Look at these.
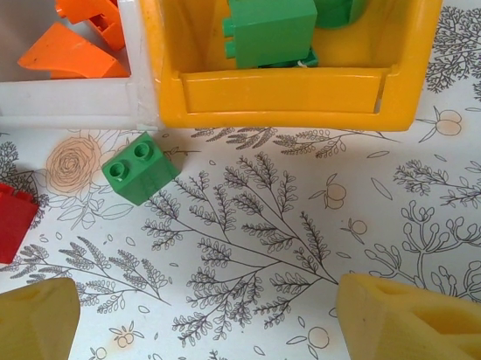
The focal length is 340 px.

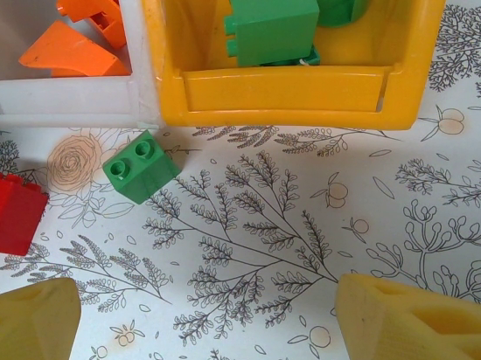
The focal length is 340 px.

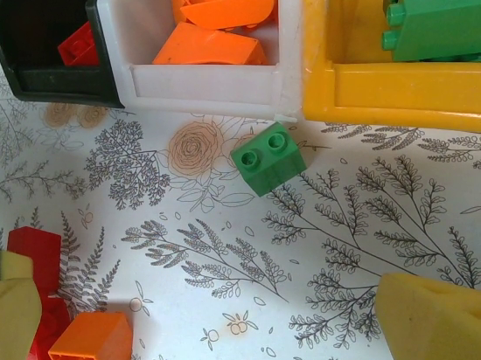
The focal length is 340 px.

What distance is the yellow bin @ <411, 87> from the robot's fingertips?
About 12.3 centimeters
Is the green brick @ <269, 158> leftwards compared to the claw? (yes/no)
No
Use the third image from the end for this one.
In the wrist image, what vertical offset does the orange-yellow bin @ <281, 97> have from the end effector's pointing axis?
Up: 3.2 centimeters
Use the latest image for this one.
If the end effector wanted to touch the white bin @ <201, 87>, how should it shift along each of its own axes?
Left: 0.1 centimeters, then up: 2.7 centimeters, then forward: 12.6 centimeters
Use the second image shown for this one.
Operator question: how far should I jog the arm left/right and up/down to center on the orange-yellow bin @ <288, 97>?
Right: 3.9 centimeters, then up: 3.2 centimeters
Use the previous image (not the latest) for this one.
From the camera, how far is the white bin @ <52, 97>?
About 19.3 centimeters
